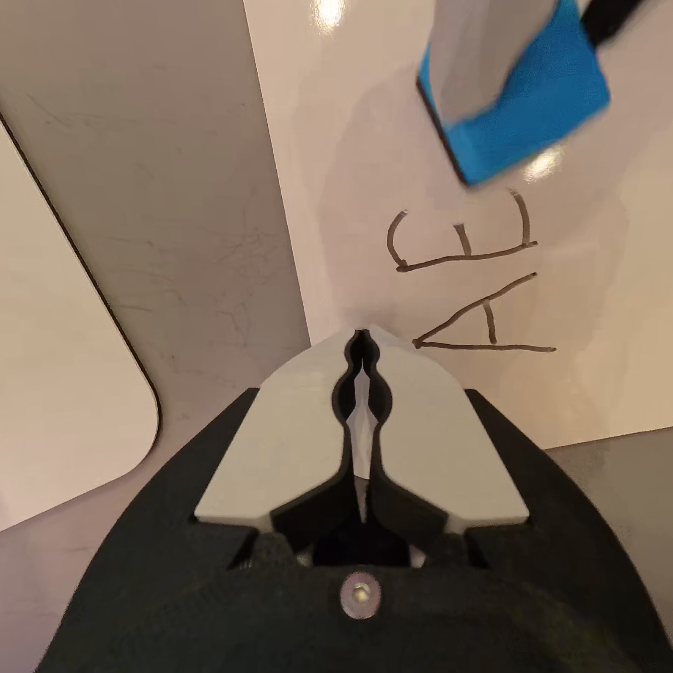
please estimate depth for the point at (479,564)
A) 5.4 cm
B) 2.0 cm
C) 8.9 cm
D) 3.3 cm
A
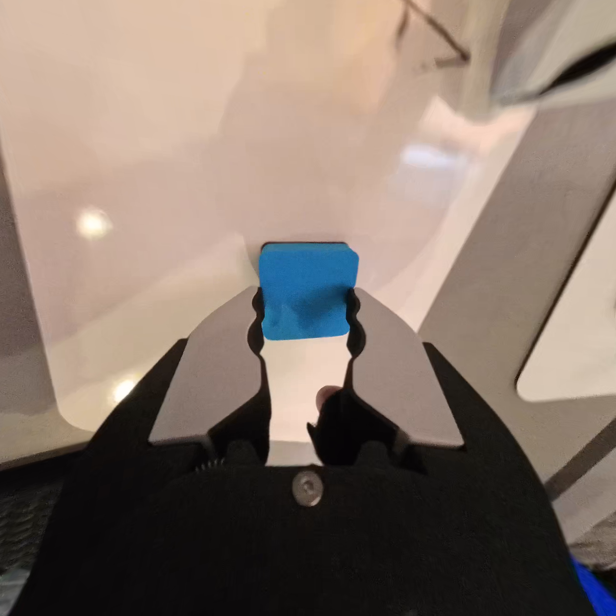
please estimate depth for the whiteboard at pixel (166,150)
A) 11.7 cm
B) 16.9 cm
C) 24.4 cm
A
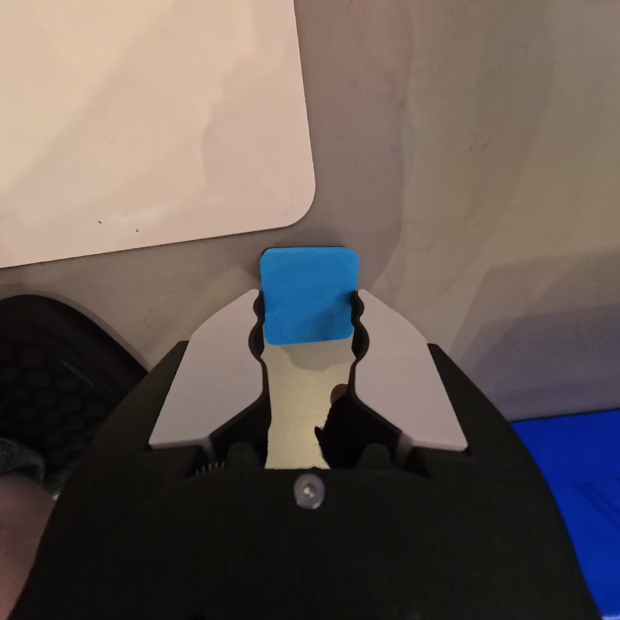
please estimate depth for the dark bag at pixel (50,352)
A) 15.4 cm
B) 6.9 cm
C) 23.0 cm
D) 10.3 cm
A
